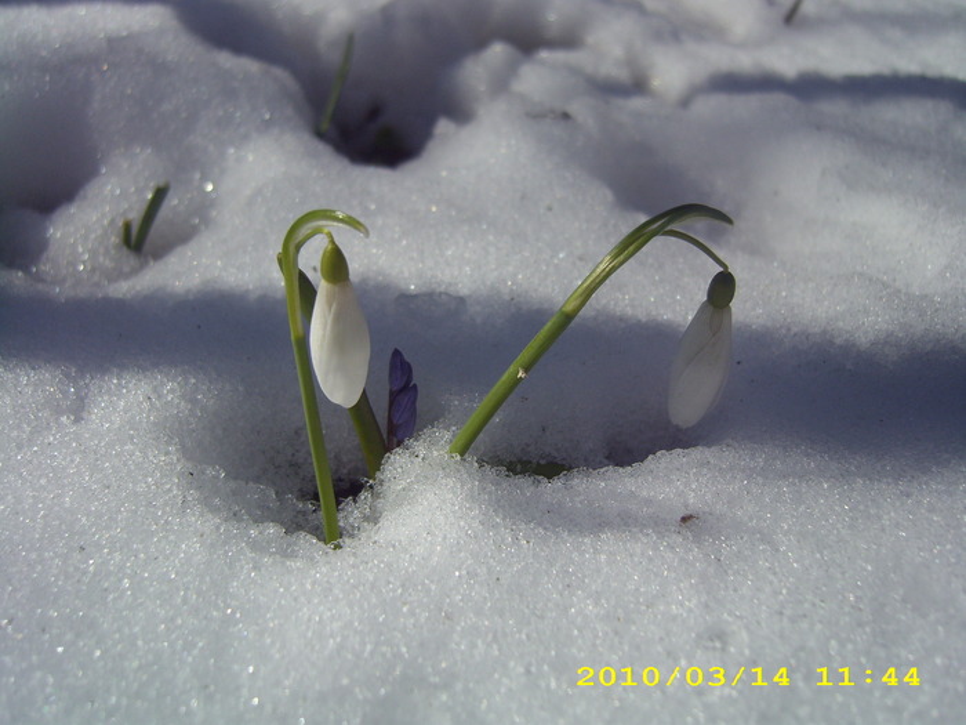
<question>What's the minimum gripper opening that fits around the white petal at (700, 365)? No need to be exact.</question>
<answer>0.01 m</answer>
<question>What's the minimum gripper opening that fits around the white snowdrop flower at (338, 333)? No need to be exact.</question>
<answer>0.01 m</answer>
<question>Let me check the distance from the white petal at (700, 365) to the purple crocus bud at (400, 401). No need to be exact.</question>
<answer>0.06 m</answer>
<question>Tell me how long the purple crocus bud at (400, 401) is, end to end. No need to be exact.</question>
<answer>0.02 m</answer>
